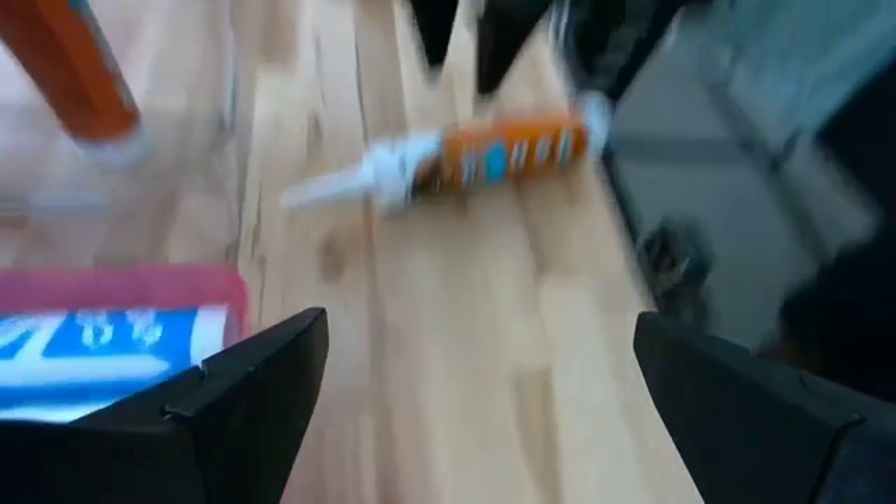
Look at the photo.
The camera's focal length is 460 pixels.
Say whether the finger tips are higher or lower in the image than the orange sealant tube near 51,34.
lower

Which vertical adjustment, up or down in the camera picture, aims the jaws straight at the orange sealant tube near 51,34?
up

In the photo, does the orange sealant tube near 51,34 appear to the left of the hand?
yes

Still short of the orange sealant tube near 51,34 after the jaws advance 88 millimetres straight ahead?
yes

